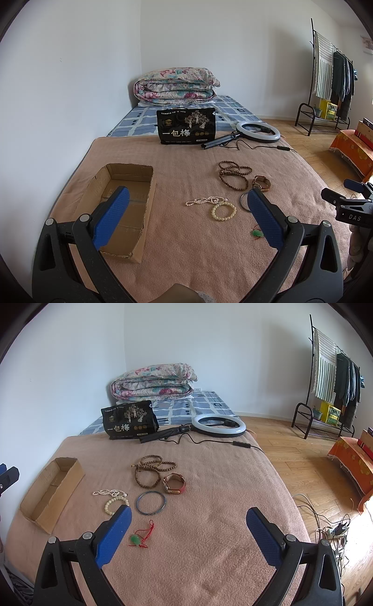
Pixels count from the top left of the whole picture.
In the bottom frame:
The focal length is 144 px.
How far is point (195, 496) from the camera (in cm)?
33.5
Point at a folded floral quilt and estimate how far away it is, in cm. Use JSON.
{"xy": [153, 381], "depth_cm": 103.9}
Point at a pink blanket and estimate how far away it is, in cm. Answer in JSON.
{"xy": [210, 536], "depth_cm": 25.6}
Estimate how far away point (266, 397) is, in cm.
152.4
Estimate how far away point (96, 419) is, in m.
0.93
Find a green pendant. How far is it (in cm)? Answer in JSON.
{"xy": [135, 539], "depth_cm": 24.5}
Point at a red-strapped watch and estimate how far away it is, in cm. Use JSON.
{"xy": [174, 484], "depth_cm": 37.0}
